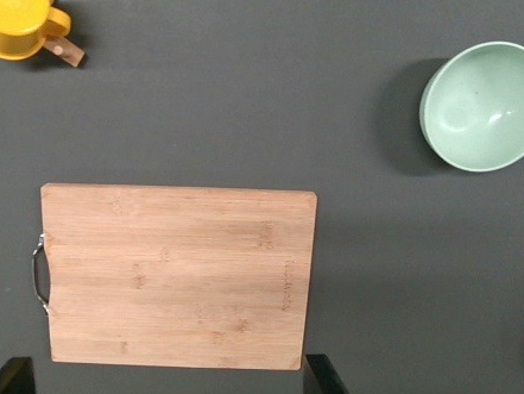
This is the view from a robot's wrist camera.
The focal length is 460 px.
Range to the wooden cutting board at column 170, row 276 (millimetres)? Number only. 581
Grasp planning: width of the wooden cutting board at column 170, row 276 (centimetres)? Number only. 32.5
